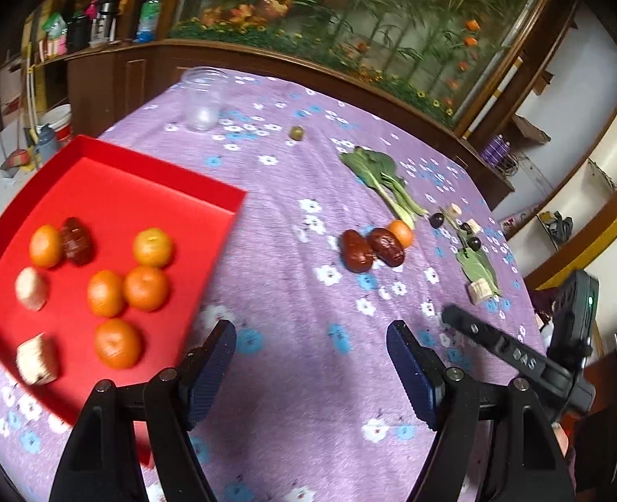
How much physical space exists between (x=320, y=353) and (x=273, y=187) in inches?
7.66

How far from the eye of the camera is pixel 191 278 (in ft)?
0.611

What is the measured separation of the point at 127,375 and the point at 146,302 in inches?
2.21

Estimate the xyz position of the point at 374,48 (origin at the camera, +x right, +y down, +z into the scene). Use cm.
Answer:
(34.3, -106.8, 94.6)

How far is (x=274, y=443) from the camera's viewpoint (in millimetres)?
135

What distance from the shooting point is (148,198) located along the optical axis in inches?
8.21

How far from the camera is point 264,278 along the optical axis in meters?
0.215

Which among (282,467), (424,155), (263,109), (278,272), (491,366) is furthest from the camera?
(424,155)

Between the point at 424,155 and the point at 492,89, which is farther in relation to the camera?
the point at 492,89

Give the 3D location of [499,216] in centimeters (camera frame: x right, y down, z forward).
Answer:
(138.1, -26.0, 139.6)

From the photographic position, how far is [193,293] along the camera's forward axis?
180mm

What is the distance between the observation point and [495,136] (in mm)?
1127

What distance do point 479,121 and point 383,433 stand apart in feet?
6.085

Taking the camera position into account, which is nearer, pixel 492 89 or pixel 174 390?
pixel 174 390

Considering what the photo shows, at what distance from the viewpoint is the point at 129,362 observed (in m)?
0.117

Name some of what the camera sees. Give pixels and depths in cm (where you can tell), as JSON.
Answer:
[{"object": "clear jar", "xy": [202, 98]}, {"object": "shallow square red tray", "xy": [123, 195], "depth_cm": 19.7}]

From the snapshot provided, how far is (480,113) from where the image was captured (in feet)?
3.836

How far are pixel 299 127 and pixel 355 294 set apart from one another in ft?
0.940
